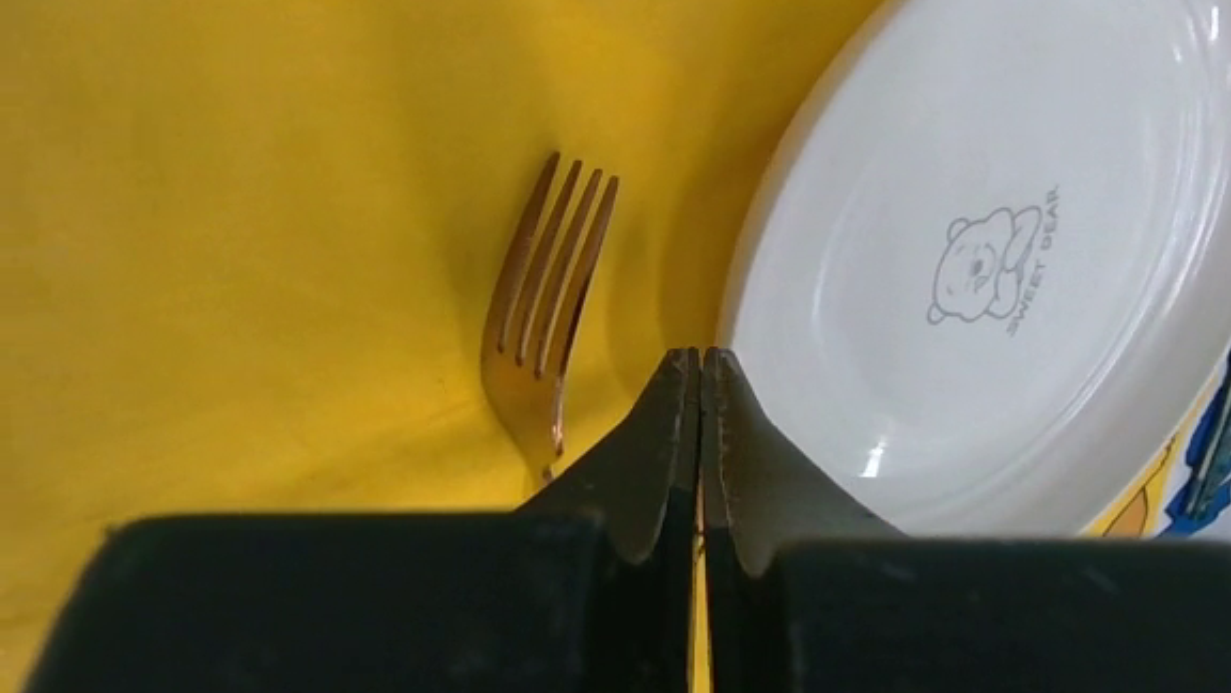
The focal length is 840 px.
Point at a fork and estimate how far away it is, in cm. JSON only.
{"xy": [539, 289], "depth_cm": 15.5}
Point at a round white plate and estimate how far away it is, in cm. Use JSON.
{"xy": [1018, 210], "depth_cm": 22.2}
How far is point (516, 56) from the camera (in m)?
0.143
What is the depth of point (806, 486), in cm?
8.7
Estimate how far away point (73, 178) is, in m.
0.119
